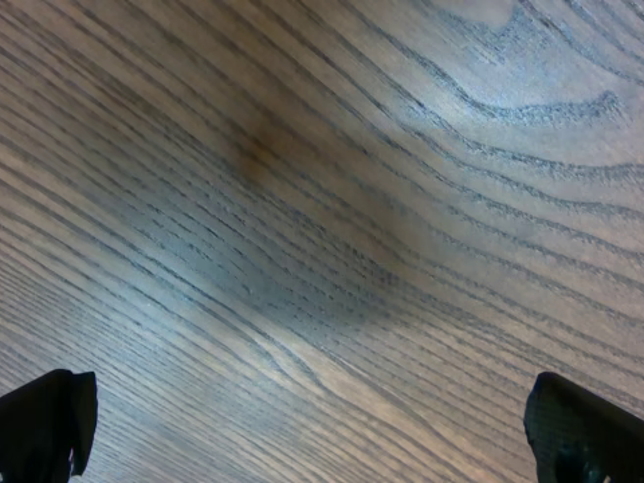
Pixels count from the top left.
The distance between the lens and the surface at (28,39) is 12.2 centimeters.
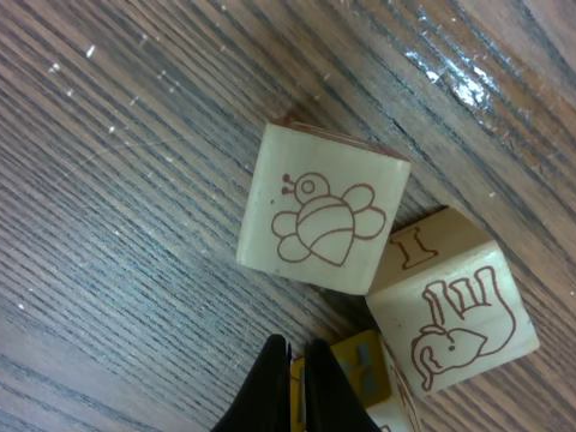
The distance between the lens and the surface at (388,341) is 8.5 centimeters.
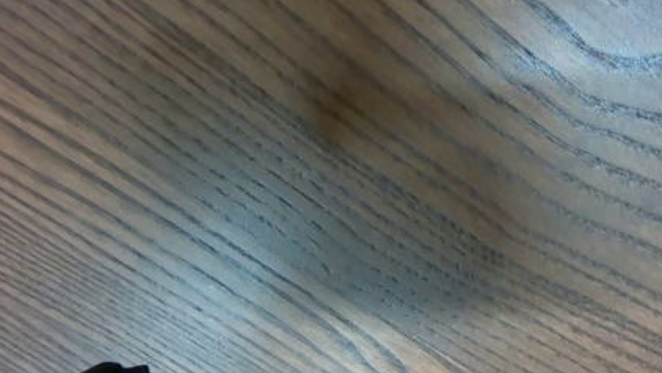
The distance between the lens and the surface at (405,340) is 15.9 centimeters.
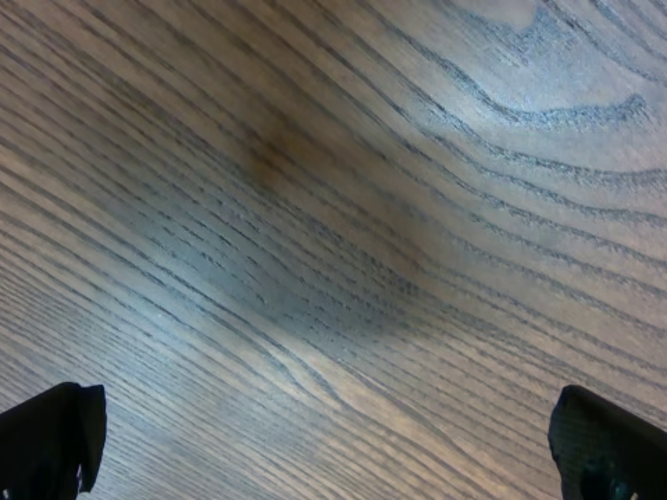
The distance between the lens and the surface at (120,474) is 19.0 centimeters.
